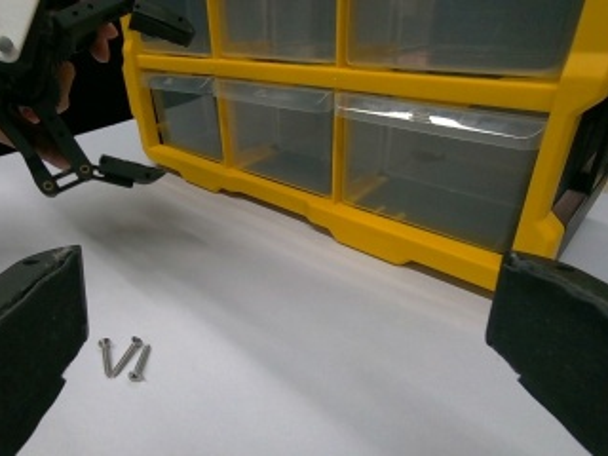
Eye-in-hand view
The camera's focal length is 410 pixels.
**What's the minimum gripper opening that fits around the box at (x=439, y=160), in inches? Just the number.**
4.2

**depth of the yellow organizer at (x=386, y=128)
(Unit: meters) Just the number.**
0.255

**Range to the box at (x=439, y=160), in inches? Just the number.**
9.4

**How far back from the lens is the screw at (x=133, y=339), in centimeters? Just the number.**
23.3

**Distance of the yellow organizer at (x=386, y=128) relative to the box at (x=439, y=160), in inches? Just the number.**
1.5

